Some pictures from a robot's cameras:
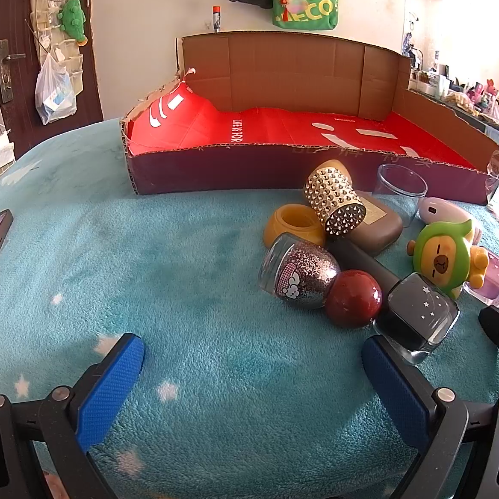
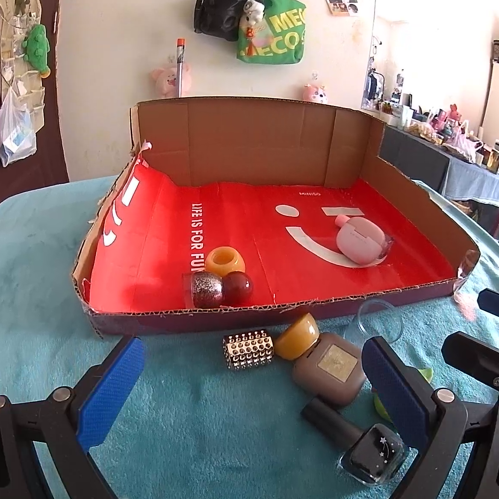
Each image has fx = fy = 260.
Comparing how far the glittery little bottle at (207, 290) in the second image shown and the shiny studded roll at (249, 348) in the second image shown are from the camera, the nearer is the shiny studded roll.
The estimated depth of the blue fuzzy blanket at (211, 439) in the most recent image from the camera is 133 mm.
